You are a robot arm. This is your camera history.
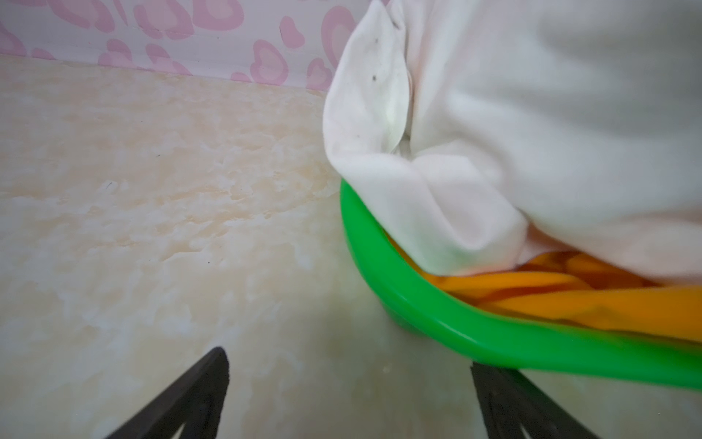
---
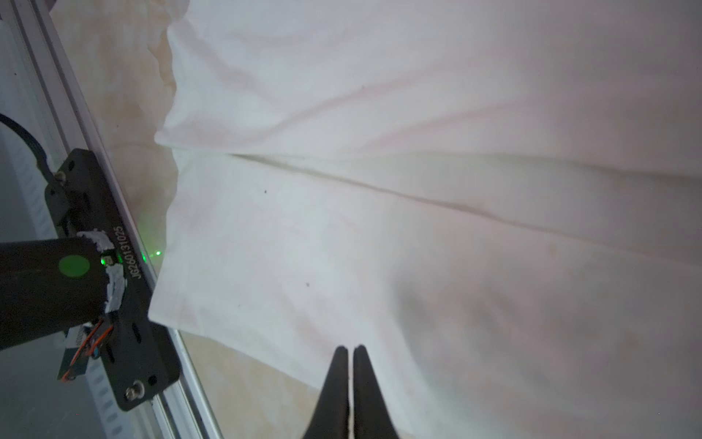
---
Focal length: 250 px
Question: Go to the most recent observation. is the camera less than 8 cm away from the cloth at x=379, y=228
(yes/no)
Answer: no

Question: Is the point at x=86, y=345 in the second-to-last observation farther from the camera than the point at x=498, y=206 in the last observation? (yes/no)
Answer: yes

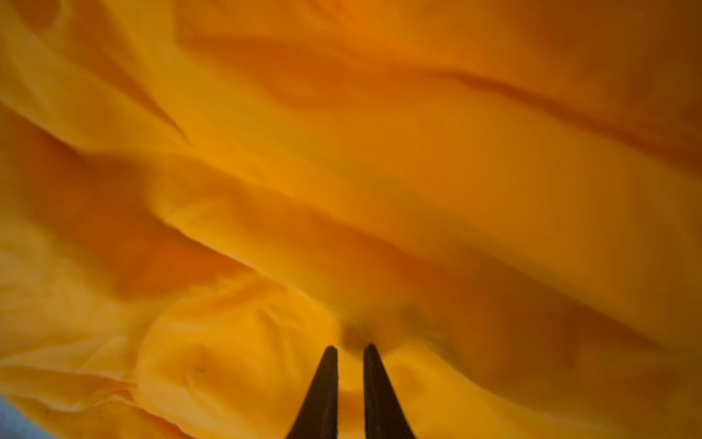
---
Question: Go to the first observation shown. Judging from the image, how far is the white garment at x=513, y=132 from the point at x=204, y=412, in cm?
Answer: 14.2 cm

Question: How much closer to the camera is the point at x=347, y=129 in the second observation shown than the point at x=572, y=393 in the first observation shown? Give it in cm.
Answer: 2.6 cm

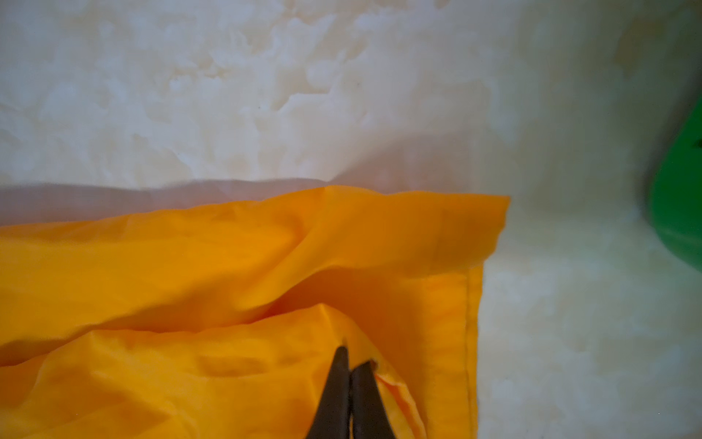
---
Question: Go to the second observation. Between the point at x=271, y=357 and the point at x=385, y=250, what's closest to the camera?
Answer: the point at x=385, y=250

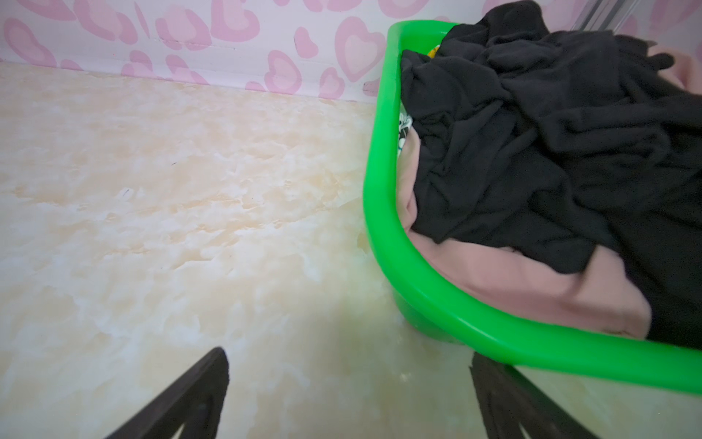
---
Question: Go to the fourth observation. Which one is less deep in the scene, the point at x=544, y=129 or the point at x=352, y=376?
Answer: the point at x=352, y=376

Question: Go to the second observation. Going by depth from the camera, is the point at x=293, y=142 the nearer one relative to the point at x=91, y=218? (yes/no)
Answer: yes

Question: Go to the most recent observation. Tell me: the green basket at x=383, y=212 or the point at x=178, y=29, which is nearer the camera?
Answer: the green basket at x=383, y=212

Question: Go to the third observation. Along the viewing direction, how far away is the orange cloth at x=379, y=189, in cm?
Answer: 8.0 cm

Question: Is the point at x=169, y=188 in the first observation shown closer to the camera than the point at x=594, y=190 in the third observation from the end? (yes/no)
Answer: no

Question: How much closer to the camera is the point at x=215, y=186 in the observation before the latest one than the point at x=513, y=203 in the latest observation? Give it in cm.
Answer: 2.9 cm

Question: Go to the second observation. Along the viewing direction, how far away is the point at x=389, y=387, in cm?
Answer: 13.1 cm

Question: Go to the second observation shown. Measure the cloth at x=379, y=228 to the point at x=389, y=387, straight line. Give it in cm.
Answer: 8.0 cm

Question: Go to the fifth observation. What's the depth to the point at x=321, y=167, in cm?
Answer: 27.1 cm

